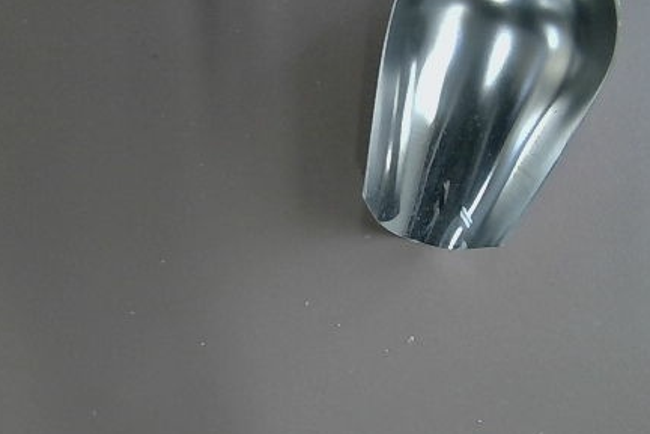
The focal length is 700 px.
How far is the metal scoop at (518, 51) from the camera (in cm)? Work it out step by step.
Real size ≈ 9.7 cm
Edge pixels: (390, 19), (607, 74)
Size in pixels = sqrt((607 - 390)^2 + (74 - 19)^2) = 224 px
Distance = focal length * real size / size in pixels = 700 * 9.7 / 224 = 30.3 cm
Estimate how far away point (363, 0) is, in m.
0.330
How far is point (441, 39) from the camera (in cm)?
30.9
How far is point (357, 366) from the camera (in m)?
0.340
